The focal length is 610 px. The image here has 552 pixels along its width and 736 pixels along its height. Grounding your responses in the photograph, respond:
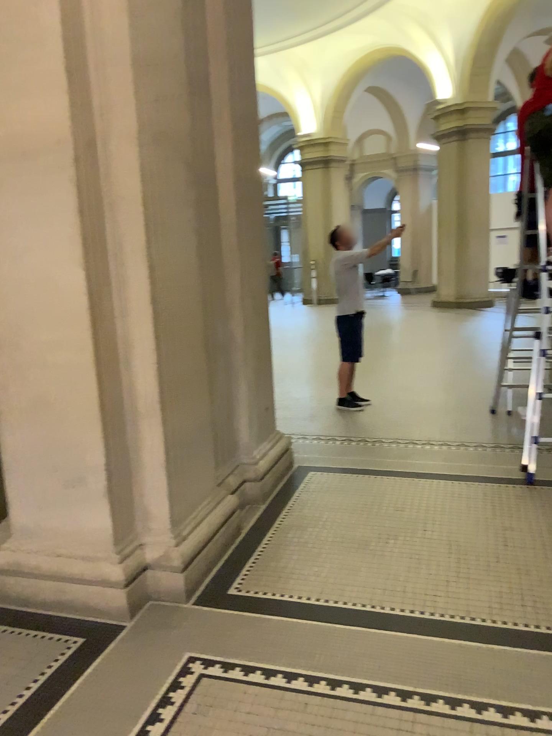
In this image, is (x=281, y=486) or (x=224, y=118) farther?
(x=281, y=486)

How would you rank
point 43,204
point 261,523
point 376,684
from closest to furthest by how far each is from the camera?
point 376,684 < point 43,204 < point 261,523

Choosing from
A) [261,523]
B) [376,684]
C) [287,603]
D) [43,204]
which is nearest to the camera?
[376,684]

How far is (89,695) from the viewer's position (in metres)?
2.13

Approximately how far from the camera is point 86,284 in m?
2.46

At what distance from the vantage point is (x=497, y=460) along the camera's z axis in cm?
422

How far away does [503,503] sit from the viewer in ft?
11.6

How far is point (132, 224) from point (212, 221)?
93 centimetres

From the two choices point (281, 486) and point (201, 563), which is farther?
point (281, 486)

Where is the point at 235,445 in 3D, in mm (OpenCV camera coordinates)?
(-247, 476, 3645)

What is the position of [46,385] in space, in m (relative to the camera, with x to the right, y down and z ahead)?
(-0.98, 0.08, 2.59)

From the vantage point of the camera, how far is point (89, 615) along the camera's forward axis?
8.55 ft

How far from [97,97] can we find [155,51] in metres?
0.32

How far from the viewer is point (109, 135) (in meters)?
2.51

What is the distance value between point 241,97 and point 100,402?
2.13 metres

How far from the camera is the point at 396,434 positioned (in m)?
4.84

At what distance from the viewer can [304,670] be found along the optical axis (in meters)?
2.21

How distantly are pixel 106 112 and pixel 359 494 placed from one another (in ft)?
8.32

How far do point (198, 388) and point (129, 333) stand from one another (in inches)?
22.0

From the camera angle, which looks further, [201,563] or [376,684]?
[201,563]

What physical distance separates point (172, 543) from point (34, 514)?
626mm

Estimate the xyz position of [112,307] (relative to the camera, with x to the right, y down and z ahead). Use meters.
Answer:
(-0.71, -0.25, 2.61)

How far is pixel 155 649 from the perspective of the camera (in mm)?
2371
